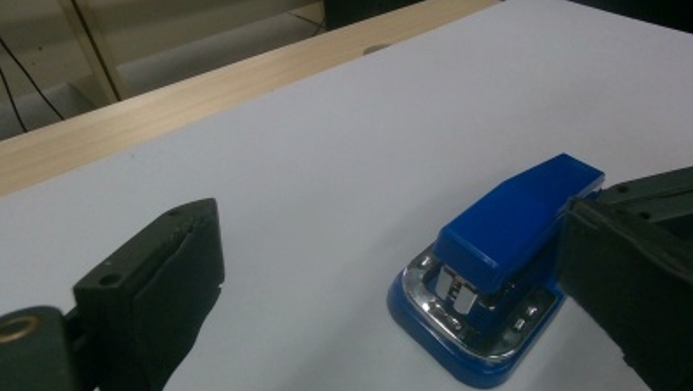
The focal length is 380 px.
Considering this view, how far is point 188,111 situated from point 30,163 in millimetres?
113

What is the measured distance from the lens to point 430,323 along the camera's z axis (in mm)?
150

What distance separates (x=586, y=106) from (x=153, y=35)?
1.329 metres

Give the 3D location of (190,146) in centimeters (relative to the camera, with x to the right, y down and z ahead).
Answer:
(-10.1, -3.2, 24.5)

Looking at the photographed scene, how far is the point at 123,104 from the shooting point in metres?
0.317

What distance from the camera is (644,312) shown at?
0.217ft

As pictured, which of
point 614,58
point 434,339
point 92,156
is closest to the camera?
point 434,339

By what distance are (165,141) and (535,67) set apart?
309 mm

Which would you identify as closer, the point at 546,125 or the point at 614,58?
the point at 546,125

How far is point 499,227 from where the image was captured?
0.129 m

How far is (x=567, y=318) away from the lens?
16.6 centimetres

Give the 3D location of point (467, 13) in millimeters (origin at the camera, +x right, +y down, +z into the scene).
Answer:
(154, -232, 477)

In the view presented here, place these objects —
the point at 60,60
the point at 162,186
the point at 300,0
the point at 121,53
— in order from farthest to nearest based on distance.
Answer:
the point at 300,0, the point at 121,53, the point at 60,60, the point at 162,186

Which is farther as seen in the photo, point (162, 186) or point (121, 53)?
point (121, 53)

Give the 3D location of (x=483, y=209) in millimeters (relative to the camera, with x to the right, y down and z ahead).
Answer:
(48, 5, 134)

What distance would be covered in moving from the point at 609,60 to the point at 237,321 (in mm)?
386

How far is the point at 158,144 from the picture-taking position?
246mm

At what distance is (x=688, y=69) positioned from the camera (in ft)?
1.105

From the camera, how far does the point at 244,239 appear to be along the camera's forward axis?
0.193 m

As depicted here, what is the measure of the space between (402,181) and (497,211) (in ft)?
0.311

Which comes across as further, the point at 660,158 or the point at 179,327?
the point at 660,158

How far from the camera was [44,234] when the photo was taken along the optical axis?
0.192 m

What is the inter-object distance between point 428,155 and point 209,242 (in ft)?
0.605
